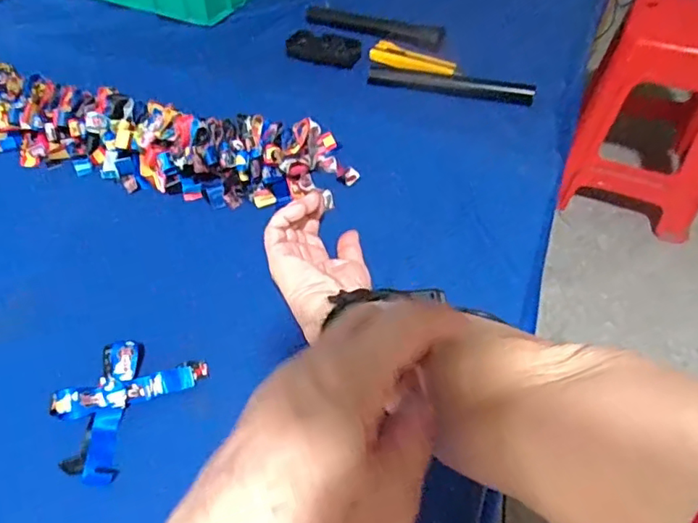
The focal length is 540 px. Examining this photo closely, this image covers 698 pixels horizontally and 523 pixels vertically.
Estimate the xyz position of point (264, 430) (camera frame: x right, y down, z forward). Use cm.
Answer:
(-3.1, 6.2, 19.7)

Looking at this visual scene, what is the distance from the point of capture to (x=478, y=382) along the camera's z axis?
0.264 metres

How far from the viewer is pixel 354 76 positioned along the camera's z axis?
77.9cm

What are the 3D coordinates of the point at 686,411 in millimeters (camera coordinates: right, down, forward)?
(121, 54, 203)

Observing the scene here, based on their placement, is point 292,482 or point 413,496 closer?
point 292,482

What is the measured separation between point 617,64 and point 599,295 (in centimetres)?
54.9

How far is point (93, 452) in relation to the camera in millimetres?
423

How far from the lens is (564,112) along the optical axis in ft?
2.416

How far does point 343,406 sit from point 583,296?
1286 millimetres

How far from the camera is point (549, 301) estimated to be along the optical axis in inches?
53.12

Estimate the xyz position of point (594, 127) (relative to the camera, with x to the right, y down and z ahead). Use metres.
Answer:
(0.619, -0.340, 1.407)

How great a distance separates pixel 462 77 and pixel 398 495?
2.208 ft

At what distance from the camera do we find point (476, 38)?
779mm

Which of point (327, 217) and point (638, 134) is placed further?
point (638, 134)

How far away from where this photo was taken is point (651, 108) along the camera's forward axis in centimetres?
164.5

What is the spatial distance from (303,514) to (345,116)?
1.993 feet

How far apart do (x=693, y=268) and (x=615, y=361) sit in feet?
4.612

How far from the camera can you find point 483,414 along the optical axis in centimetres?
25.3

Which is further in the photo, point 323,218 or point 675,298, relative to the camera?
point 675,298

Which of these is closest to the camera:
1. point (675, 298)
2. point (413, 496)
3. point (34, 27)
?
point (413, 496)

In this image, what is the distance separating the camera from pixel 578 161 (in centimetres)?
155.5

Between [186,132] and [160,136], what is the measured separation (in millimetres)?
42

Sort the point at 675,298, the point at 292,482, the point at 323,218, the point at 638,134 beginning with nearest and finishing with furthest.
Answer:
the point at 292,482 < the point at 323,218 < the point at 675,298 < the point at 638,134
